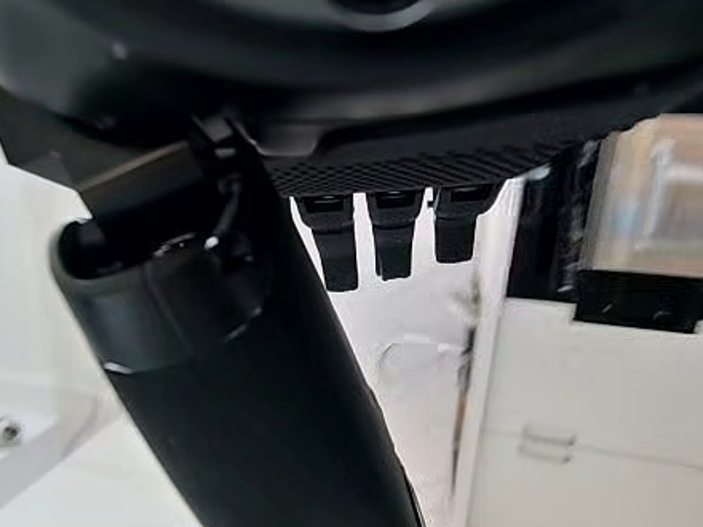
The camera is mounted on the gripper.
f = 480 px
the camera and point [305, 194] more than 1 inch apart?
Yes.
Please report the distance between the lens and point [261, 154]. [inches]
2.4
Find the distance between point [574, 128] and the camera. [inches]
2.5
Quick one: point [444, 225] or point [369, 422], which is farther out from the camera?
point [444, 225]
